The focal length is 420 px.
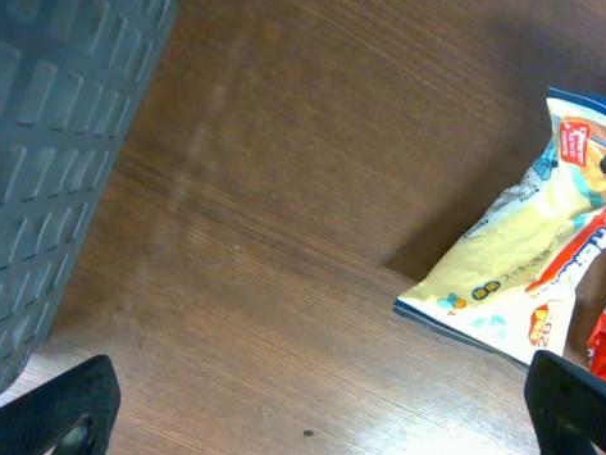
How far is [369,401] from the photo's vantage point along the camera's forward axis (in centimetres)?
33.2

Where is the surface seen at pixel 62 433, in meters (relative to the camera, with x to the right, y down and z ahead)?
(-0.044, 0.038, 0.078)

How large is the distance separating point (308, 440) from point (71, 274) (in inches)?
8.95

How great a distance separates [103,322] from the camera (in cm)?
33.0

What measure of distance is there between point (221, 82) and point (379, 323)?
218mm

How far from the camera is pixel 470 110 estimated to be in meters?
0.303

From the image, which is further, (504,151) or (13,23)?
(504,151)

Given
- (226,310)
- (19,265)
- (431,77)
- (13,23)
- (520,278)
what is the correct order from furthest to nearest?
(226,310), (431,77), (520,278), (19,265), (13,23)

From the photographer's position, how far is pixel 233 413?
0.336 meters

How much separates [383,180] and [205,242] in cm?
14.3

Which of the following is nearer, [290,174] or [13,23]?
[13,23]

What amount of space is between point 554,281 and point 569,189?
0.208ft

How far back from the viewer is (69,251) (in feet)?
0.941

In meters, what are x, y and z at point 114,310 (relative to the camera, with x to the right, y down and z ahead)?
(-0.145, 0.064, 0.329)

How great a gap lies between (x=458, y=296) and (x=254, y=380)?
0.561ft

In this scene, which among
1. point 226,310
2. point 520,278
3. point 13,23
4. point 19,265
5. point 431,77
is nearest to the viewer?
point 13,23

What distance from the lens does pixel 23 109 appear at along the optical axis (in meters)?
0.168

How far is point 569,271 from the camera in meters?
0.247

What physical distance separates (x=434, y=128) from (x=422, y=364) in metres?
0.184

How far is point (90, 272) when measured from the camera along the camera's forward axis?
32.5cm

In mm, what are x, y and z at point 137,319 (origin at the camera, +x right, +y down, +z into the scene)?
(-128, 72, 329)

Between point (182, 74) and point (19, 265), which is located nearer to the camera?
point (19, 265)

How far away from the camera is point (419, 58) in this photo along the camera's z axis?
11.82 inches
